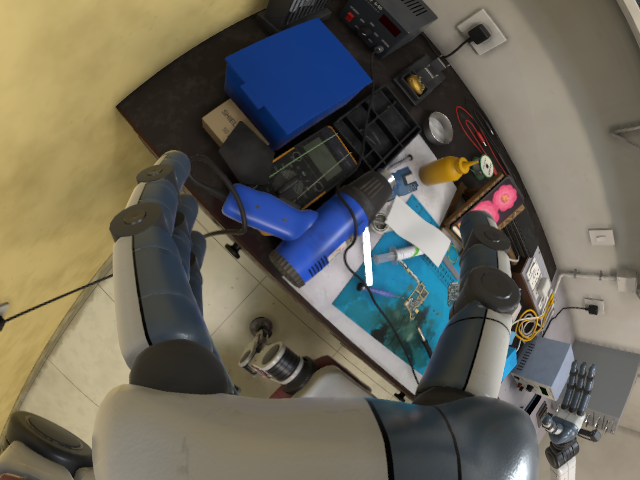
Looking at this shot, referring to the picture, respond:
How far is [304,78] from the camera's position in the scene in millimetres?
339

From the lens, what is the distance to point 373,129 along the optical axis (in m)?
0.470

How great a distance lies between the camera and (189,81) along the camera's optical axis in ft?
1.194

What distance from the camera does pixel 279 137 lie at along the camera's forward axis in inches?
14.10

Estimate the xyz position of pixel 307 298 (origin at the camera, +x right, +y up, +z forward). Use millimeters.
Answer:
(-19, -90, 433)

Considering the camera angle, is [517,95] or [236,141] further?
[517,95]

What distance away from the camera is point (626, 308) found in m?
0.545

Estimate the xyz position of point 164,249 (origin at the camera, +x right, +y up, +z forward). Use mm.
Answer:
(-38, -2, 63)

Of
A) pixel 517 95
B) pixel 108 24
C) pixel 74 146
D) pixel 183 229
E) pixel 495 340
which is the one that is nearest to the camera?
pixel 495 340

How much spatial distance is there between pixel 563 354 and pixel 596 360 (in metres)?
0.554

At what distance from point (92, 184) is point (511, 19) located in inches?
35.54

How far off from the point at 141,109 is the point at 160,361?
442 millimetres

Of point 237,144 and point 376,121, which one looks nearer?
point 237,144

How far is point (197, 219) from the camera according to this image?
106.8cm

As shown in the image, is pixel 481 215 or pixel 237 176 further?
pixel 237 176

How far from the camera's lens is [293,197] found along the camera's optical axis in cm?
38.8

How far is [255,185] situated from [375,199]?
16.3cm

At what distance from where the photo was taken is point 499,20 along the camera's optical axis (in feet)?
1.246

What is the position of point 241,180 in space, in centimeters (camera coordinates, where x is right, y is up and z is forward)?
(-10.4, 7.8, 36.2)

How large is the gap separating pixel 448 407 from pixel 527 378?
0.852m

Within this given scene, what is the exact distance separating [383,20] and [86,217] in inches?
29.29

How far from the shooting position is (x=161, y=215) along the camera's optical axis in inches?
2.85

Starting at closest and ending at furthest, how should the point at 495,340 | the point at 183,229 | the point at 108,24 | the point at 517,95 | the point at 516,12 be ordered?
the point at 495,340, the point at 183,229, the point at 108,24, the point at 516,12, the point at 517,95
